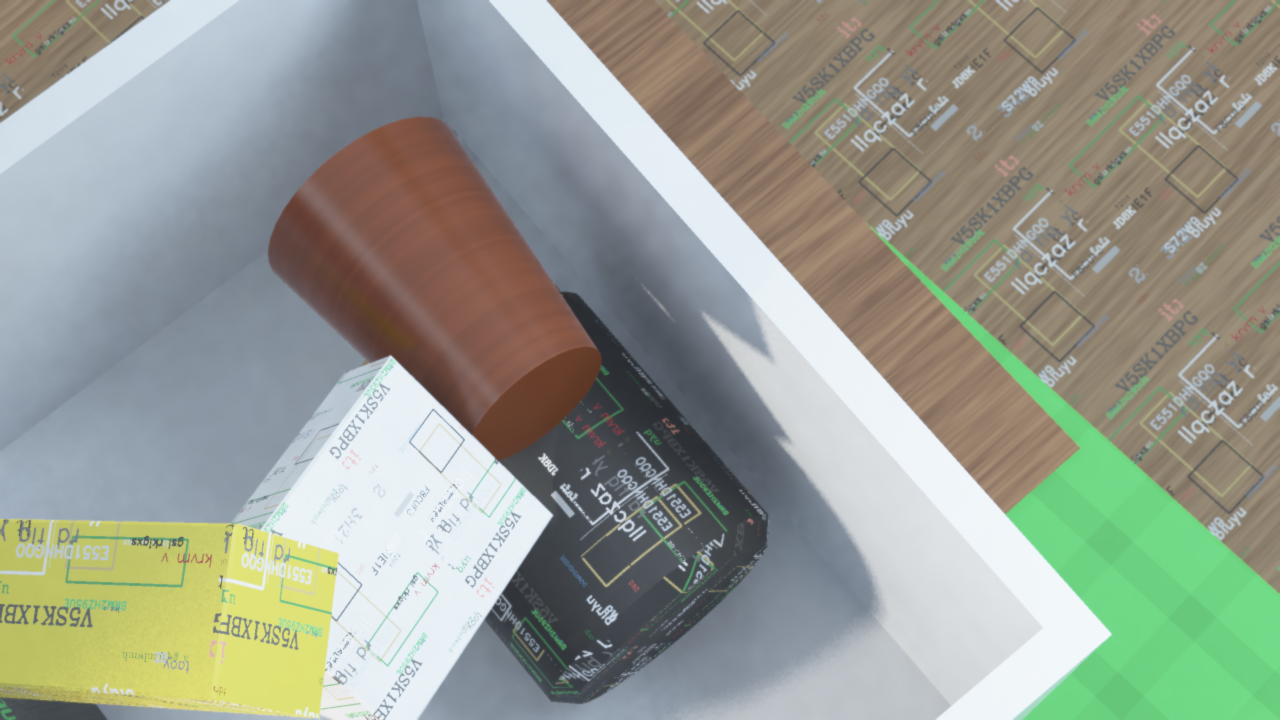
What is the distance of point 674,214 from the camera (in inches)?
25.07

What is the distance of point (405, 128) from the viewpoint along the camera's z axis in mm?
669

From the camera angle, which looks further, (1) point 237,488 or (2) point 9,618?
(1) point 237,488

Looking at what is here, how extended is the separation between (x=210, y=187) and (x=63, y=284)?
0.182 ft

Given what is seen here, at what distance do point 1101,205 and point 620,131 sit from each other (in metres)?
1.14

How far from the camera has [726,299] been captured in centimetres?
65.1

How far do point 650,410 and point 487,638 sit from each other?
10.8cm

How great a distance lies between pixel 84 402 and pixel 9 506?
43 mm

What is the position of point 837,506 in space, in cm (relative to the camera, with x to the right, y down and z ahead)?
(6.0, 4.5, 70.7)

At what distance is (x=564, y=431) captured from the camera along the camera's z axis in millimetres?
697

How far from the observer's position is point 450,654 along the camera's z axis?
0.63 meters

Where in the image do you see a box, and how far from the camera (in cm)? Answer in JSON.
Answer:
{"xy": [397, 536], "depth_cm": 62.7}

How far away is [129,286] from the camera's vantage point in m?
0.75

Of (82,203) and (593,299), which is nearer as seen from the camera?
(82,203)

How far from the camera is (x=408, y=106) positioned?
793 millimetres

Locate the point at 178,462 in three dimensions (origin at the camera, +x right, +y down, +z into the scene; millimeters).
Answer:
(-156, 35, 787)

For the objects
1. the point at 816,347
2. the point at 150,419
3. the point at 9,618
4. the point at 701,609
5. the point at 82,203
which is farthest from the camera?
the point at 150,419

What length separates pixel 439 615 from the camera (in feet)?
2.07
